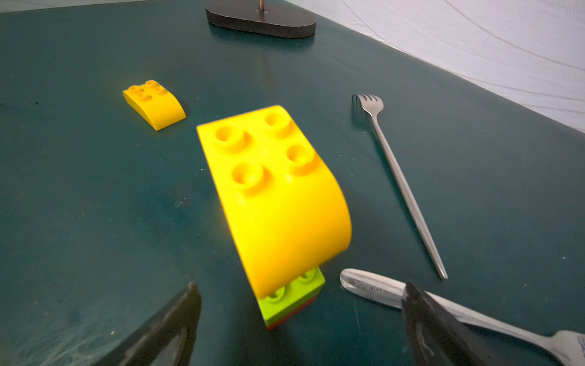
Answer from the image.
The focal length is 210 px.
**Question:** alignment move for the fork near <372, 104>? Roughly is fine.
**Answer:** 9 centimetres to the right, 5 centimetres up

**Question:** Find the distance between the fork near <372, 104> and the camera. Roughly is fine.
**Answer:** Approximately 25 centimetres

